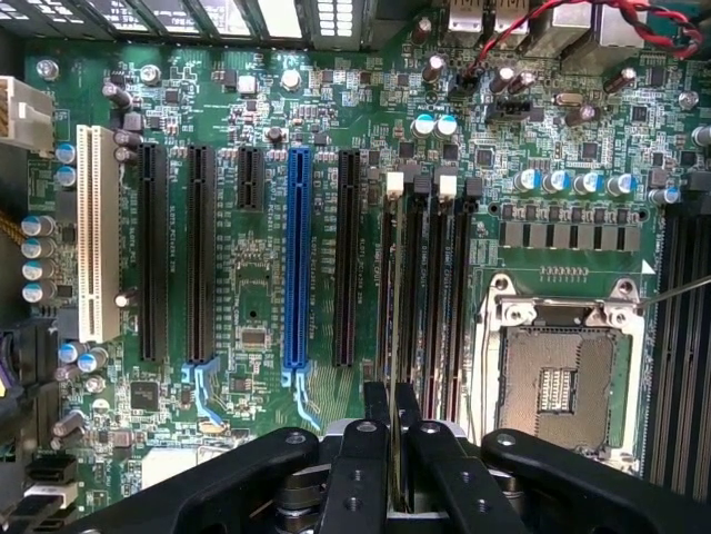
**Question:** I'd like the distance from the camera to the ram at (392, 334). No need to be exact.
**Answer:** Around 19cm.

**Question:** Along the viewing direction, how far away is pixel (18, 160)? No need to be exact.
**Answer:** Around 18cm.

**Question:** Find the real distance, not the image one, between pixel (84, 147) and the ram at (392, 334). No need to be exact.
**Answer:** Around 14cm.

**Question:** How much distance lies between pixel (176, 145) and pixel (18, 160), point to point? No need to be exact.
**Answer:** Around 6cm.

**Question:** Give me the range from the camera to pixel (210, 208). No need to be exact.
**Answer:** Around 18cm.

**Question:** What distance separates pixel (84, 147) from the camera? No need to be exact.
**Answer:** Around 17cm.

